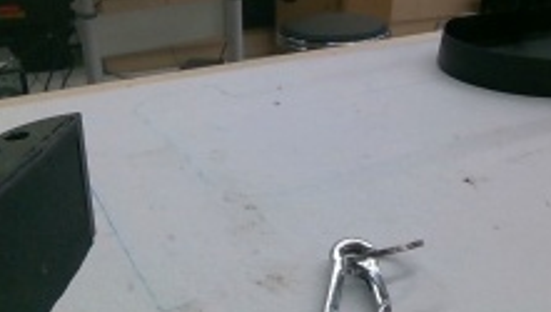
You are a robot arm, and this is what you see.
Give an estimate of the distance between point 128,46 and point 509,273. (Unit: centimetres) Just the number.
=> 215.7
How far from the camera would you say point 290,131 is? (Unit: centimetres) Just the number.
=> 34.8
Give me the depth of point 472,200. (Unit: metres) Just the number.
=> 0.266
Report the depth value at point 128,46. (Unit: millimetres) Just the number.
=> 2198
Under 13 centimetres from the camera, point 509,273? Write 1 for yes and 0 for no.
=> 0
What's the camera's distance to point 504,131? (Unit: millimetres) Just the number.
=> 343
